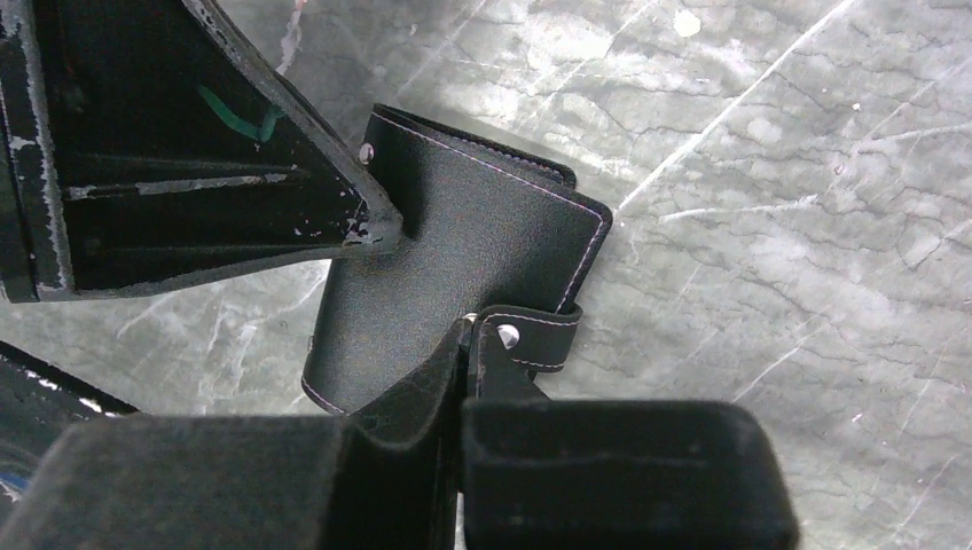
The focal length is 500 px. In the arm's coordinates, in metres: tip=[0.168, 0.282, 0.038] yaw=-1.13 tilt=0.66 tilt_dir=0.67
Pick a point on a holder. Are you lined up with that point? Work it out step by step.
Holder: at (459, 252)
Where the gripper would land if lowered straight down: (495, 305)
Error right in the image ≈ -0.008 m
Error up in the image ≈ 0.023 m
Image right, in the arm's axes = (cos(yaw), sin(yaw)) = (cos(-1.13), sin(-1.13)) = (0.427, -0.904)
Image up, in the arm's axes = (-sin(yaw), cos(yaw)) = (0.904, 0.427)
Move = error right * image right + error up * image up = -0.008 * (0.427, -0.904) + 0.023 * (0.904, 0.427) = (0.017, 0.017) m
Target = tip + move = (0.168, 0.282) + (0.017, 0.017) = (0.185, 0.299) m
Length of the move = sqrt(0.017^2 + 0.017^2) = 0.024 m
Lined up (within 0.02 m)? 0.024 >= 0.02, so no
